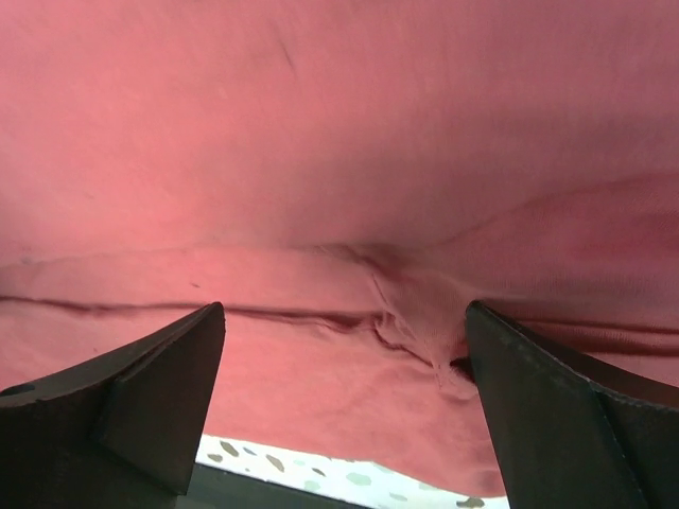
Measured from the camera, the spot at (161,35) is 14 centimeters away.
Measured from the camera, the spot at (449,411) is 19 centimeters away.
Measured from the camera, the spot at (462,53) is 11 centimeters away.
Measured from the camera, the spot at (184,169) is 17 centimeters away.
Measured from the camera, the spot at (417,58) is 11 centimeters away.
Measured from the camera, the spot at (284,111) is 14 centimeters away.
